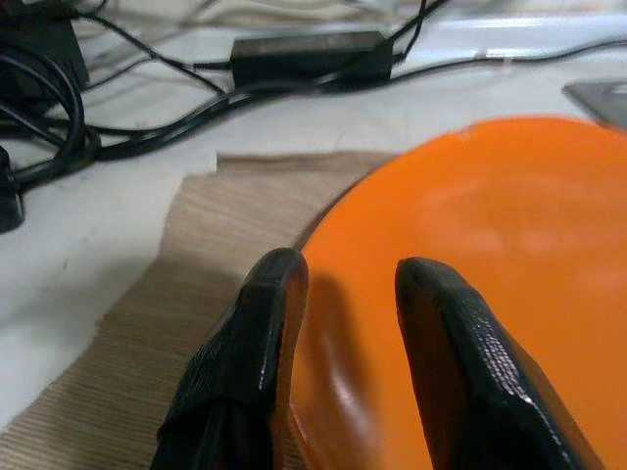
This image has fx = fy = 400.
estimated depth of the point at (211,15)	37.3 centimetres
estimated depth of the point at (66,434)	12.9 centimetres
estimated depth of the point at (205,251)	19.1 centimetres
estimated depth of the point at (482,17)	36.7 centimetres
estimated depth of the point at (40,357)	15.5 centimetres
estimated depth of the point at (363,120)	30.7 centimetres
